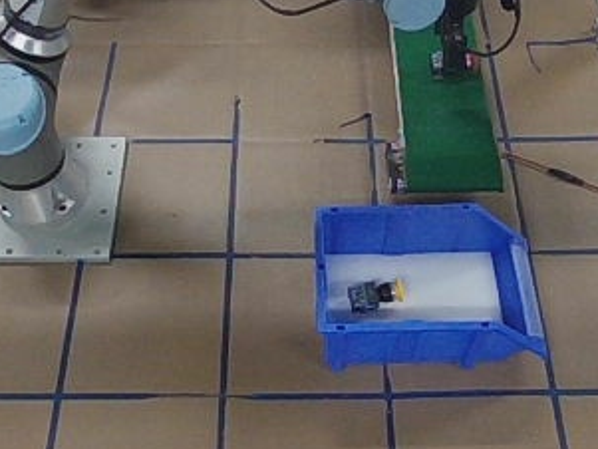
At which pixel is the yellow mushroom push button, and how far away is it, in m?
(364, 297), 1.081 m
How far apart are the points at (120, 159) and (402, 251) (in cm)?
51.3
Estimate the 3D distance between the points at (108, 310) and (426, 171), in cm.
54.6
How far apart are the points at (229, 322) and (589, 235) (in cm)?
59.7
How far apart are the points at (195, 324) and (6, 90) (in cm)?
42.8
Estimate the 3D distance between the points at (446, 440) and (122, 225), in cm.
61.8
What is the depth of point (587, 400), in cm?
105.3
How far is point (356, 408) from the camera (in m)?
1.050
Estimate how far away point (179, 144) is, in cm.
129.4
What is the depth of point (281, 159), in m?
1.274
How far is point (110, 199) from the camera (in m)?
1.222
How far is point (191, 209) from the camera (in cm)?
122.4
